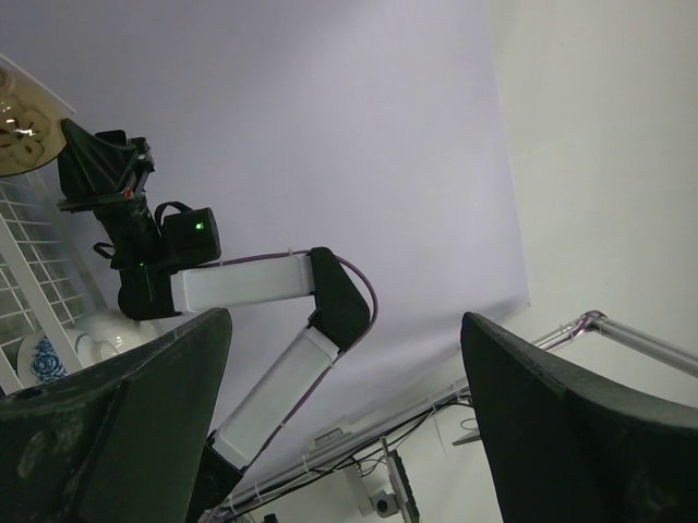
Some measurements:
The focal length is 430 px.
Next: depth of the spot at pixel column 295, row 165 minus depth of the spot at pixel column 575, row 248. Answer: -0.339 metres
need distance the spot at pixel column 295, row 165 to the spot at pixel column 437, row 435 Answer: 0.733 metres
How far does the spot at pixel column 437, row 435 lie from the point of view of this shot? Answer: 1.047 metres
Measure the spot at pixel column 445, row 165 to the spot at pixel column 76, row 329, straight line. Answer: 0.706 metres
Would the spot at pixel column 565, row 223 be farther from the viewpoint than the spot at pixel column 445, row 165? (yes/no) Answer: yes
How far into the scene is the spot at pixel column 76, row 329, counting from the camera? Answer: 0.454 metres
